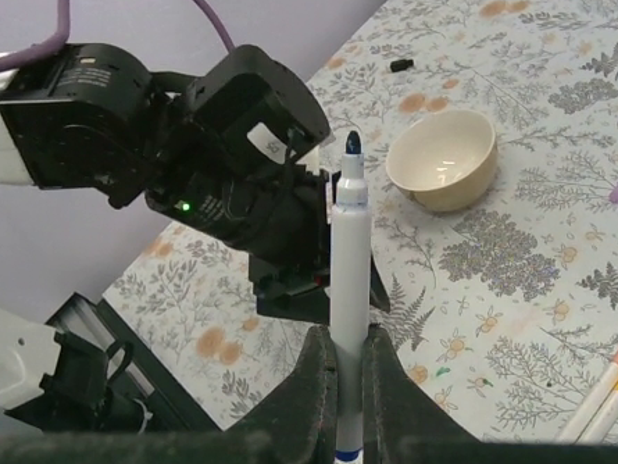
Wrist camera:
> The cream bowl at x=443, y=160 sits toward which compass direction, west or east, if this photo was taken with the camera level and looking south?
west
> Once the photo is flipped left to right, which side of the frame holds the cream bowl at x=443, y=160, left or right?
left
